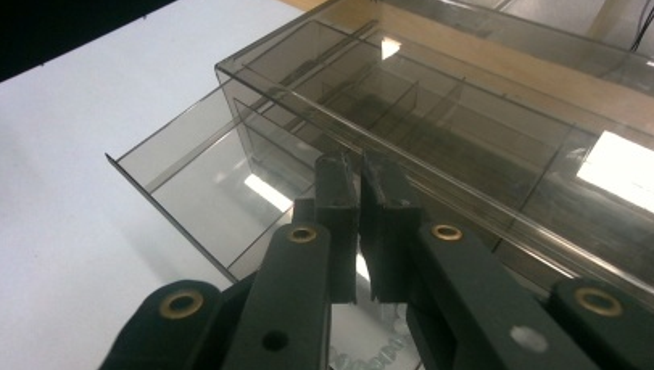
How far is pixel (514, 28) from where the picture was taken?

About 19.7cm.

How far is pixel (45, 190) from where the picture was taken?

About 27.1cm.

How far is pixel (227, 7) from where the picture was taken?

About 43.1cm.

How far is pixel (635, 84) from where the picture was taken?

About 18.1cm.

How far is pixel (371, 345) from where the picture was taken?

About 19.2cm.

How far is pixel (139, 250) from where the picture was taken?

About 23.6cm.

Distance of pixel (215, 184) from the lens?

About 26.6cm.

